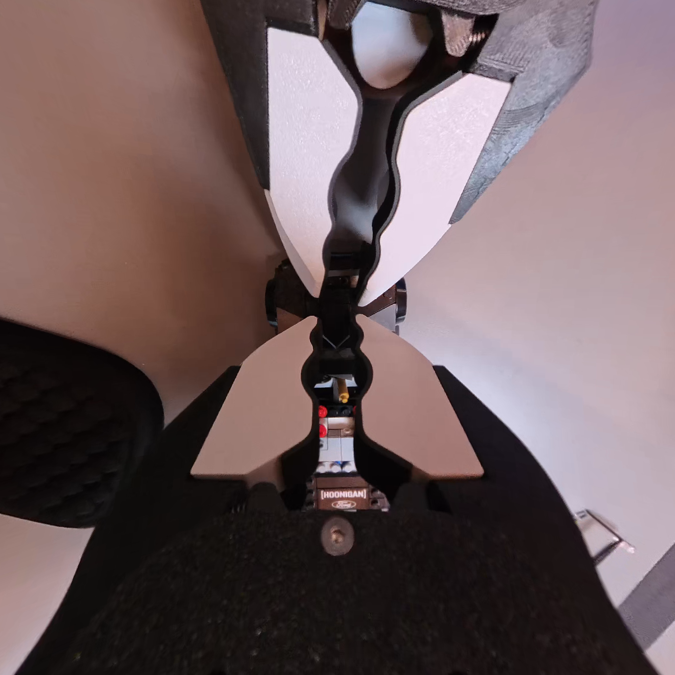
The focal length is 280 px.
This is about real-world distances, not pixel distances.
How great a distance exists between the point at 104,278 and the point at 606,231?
0.31 m

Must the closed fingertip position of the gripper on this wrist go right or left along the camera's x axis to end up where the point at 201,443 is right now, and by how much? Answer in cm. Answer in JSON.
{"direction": "left", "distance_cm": 3.3}

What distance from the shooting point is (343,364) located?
0.506ft

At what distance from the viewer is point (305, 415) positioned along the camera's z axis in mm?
77

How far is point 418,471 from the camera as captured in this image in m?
0.06

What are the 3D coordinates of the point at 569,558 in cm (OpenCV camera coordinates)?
(4.1, 3.9, 5.0)

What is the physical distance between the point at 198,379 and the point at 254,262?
0.09 m

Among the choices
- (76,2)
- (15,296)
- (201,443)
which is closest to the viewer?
(201,443)

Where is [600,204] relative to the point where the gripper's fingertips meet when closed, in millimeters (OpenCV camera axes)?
(155, -70, 22)

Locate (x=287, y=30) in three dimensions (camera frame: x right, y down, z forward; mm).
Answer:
(-13, -79, 73)

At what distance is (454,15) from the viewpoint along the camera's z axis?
6.9 cm

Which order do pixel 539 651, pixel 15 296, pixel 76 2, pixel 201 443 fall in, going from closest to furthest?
pixel 539 651 < pixel 201 443 < pixel 76 2 < pixel 15 296

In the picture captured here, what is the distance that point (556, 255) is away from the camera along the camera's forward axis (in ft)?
0.57

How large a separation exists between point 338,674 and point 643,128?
26.5cm

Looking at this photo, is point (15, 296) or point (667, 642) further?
point (667, 642)

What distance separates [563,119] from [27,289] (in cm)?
33.6

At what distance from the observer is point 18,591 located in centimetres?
22.4

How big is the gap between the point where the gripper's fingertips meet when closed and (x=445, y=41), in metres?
0.10

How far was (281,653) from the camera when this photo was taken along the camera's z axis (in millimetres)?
38

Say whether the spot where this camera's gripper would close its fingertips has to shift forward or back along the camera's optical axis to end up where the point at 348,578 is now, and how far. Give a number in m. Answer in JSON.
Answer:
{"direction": "back", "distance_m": 0.100}

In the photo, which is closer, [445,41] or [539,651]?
[539,651]

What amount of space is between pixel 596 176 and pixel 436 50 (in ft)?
0.47

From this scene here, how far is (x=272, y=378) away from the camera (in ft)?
0.29

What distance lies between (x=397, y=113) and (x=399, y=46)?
0.02 meters

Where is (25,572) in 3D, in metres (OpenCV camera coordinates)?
(-0.243, 0.183, 0.221)

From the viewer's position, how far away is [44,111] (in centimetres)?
16.0
